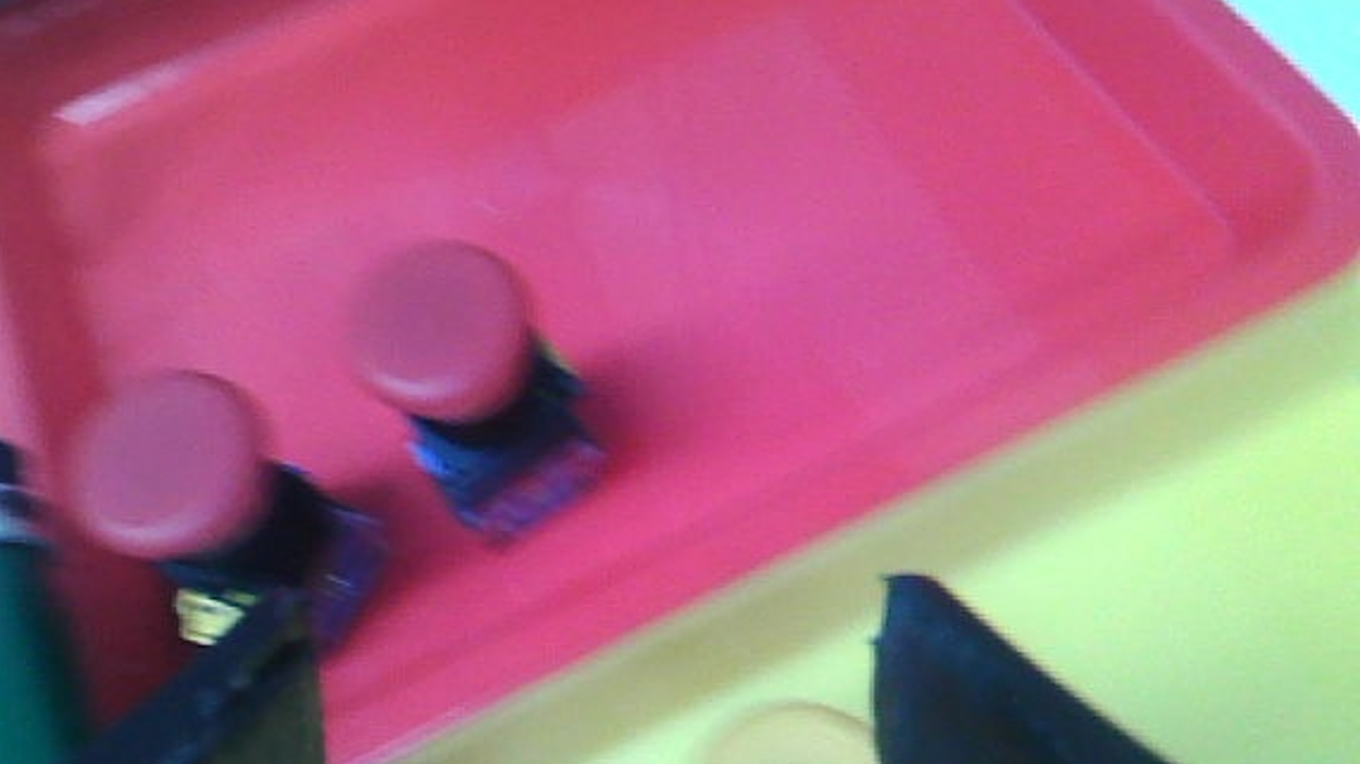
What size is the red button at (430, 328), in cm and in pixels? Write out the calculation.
Actual size ≈ 3.6 cm
Endpoints: (352, 319), (532, 342)
Size in the image = sqrt((532 - 352)^2 + (342 - 319)^2) = 181 px
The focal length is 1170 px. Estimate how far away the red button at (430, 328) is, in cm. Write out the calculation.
Depth = focal length * actual size / size in the image = 1170 * 3.6 / 181 = 23.3 cm
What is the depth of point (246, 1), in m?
0.373
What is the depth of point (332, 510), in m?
0.267
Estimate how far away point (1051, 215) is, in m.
0.316
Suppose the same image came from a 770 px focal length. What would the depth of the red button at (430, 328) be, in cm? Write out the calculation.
Depth = focal length * actual size / size in the image = 770 * 3.6 / 181 = 15.3 cm
